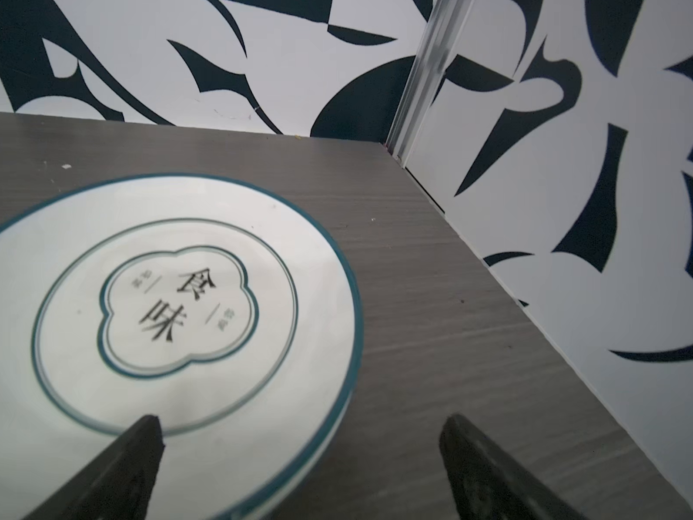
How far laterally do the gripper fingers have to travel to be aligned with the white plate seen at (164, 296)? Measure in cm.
8.2 to the left
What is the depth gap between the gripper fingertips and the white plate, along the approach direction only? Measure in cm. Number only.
7.8
